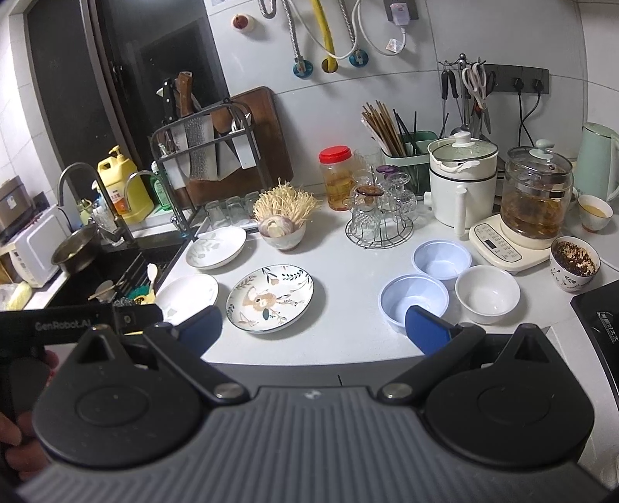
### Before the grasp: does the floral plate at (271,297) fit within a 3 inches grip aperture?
no

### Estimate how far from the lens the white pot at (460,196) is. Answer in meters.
about 0.525 meters

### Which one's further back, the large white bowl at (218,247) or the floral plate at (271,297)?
the large white bowl

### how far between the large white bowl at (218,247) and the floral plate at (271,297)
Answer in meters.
about 0.309 meters

